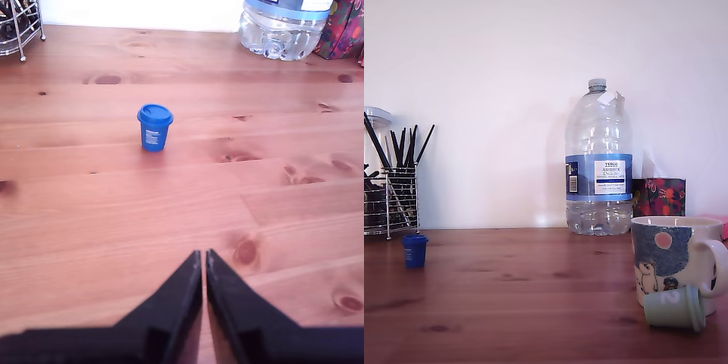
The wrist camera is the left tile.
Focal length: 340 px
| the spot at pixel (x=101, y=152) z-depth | 31.7 centimeters |
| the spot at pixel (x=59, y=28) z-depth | 48.5 centimeters |
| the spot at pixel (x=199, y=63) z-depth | 46.0 centimeters |
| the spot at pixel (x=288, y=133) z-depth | 37.3 centimeters |
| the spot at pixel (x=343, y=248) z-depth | 27.0 centimeters |
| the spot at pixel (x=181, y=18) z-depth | 56.3 centimeters |
